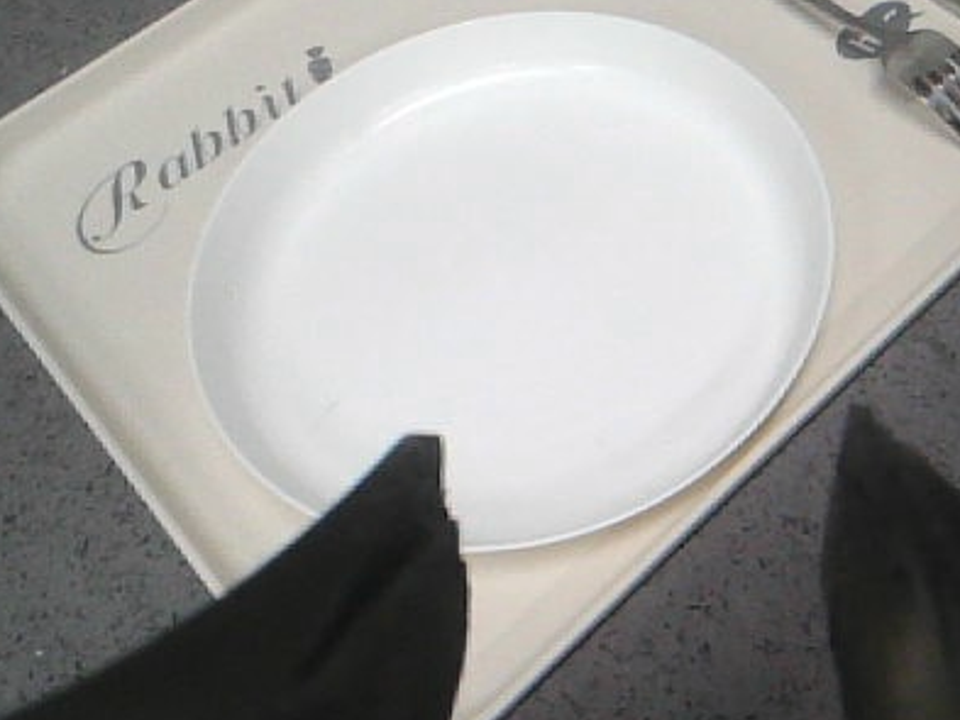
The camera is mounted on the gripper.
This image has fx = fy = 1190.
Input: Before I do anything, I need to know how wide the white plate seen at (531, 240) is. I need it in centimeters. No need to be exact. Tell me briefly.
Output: My estimate is 18 cm.
